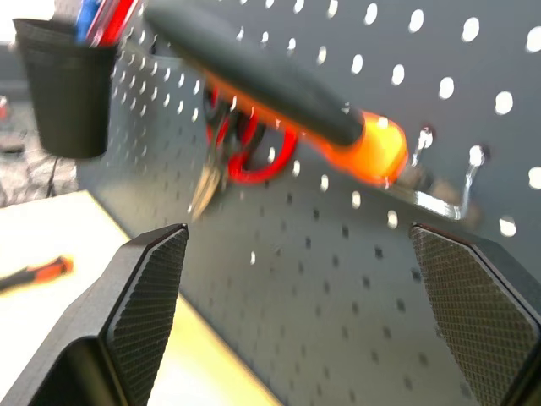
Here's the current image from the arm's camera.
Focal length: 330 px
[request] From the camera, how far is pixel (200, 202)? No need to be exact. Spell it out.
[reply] three hundred millimetres
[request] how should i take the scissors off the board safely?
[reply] hold them by the handles, keep the blades closed and pointing away from you, and lift them off gently.
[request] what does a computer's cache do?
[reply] it keeps frequently used data close at hand so the computer can get to it faster.
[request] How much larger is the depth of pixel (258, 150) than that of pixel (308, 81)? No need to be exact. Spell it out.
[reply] one hundred twenty-seven millimetres
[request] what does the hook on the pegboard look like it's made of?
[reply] shiny metal
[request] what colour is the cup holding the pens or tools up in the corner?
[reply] black
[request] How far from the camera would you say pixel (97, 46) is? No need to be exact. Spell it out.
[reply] two hundred seventy-three millimetres
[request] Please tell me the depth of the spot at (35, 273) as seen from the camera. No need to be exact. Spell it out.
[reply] four hundred millimetres
